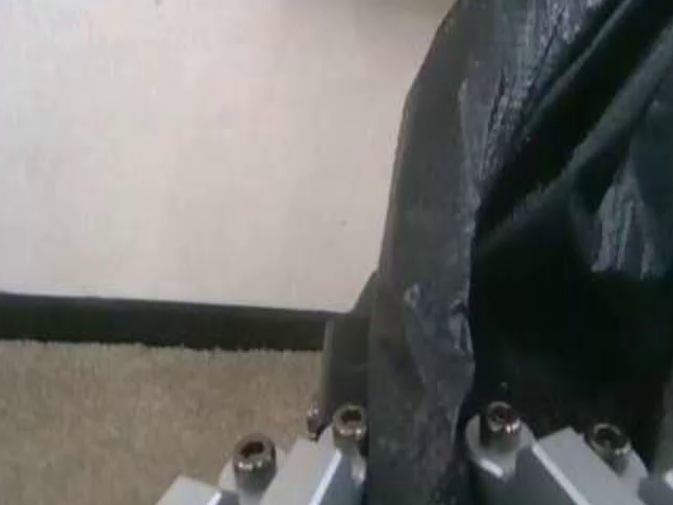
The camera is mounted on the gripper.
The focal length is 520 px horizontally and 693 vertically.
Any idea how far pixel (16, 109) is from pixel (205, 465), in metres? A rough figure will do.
0.32 m
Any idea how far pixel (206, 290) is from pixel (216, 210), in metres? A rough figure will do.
0.10 m
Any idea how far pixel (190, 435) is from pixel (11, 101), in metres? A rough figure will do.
0.30 m
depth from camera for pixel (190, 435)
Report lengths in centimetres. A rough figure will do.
58 cm
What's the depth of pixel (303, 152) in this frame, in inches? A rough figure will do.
20 in
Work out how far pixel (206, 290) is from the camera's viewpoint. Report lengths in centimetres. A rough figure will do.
61 cm
